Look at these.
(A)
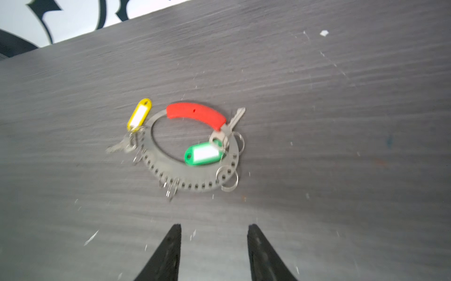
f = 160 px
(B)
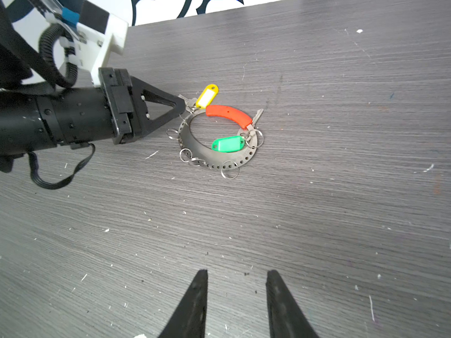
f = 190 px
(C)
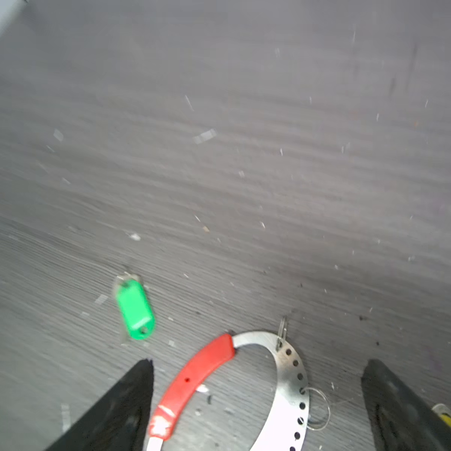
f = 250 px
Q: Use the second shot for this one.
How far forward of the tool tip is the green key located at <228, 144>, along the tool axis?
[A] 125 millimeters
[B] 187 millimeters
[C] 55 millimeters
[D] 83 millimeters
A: B
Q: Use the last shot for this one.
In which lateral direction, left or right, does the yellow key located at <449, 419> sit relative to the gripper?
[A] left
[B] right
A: B
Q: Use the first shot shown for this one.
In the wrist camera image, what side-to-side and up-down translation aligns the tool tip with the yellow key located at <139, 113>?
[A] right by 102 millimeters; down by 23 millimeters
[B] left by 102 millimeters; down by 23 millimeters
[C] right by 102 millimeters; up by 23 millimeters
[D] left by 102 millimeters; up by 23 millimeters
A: D
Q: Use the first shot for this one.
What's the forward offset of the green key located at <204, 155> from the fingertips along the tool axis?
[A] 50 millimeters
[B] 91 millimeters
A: B
